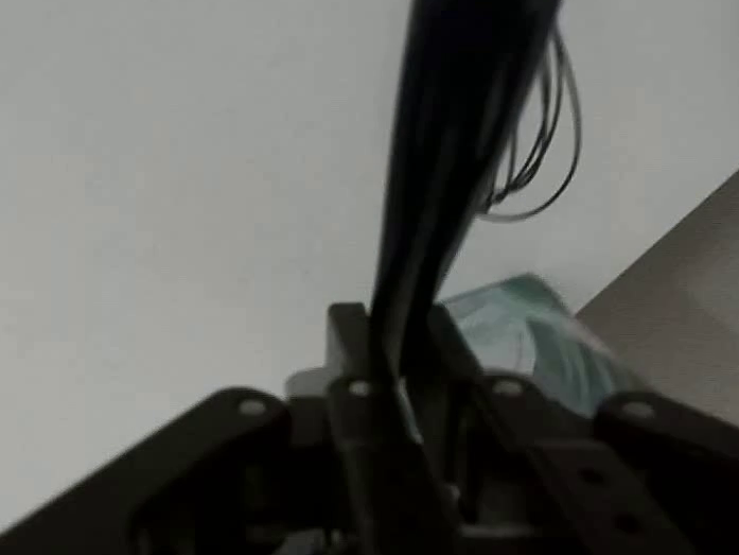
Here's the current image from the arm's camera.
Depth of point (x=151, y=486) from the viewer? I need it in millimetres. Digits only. 98
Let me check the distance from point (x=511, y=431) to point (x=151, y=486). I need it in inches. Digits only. 2.1
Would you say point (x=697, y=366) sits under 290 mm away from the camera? No
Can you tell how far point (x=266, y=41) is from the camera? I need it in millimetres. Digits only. 301
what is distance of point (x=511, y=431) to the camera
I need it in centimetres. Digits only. 11.8
